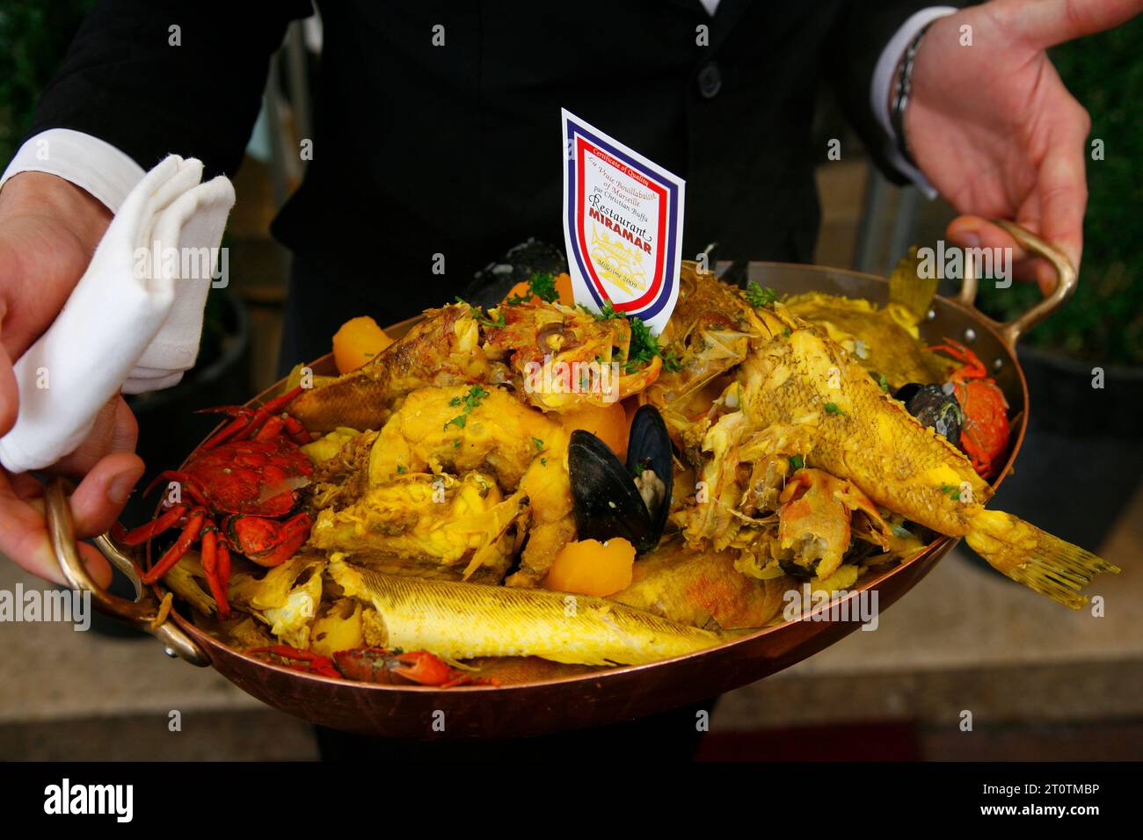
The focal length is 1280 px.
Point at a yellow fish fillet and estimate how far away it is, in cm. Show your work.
Pixel: (513, 620)
Edge pixels: (331, 576), (716, 641)
Size in the image = √((716 − 331)² + (641 − 576)²) = 390 px
True size ≈ 19.7 cm
Depth = focal length × true size / size in the image = 1280 × 19.7 / 390 = 64.7 cm
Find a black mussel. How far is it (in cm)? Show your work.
Pixel: (623, 483)
Edge pixels: (609, 539), (644, 406)
Size in the image = √((644 − 609)² + (539 − 406)²) = 138 px
True size ≈ 7.2 cm
Depth = focal length × true size / size in the image = 1280 × 7.2 / 138 = 66.8 cm
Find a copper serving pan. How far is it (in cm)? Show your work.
Pixel: (583, 687)
Edge pixels: (255, 695), (1023, 423)
Size in the image = √((1023 − 255)² + (695 − 423)²) = 815 px
True size ≈ 40.4 cm
Depth = focal length × true size / size in the image = 1280 × 40.4 / 815 = 63.5 cm
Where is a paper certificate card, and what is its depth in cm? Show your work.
Pixel: (620, 227)
Edge pixels: (574, 114), (654, 331)
Size in the image = √((654 − 574)² + (331 − 114)²) = 231 px
True size ≈ 13.0 cm
Depth = focal length × true size / size in the image = 1280 × 13.0 / 231 = 72.0 cm
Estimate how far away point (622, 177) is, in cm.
70.6
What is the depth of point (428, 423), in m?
0.697
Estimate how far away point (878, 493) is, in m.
0.703
